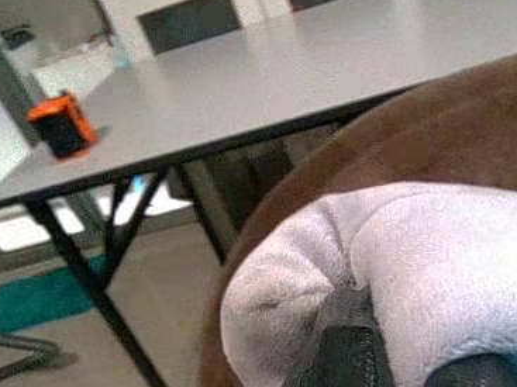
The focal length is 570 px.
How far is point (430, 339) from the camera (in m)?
0.069
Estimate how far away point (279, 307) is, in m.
0.108
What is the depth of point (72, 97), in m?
0.891
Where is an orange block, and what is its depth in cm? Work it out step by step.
Position in the image: (62, 125)
Endpoints: (45, 98), (78, 154)
Size in pixels = sqrt((78 - 45)^2 + (154 - 98)^2) = 65 px
Physical size ≈ 10.2 cm
Depth = focal length * physical size / size in pixels = 570 * 10.2 / 65 = 89.4 cm
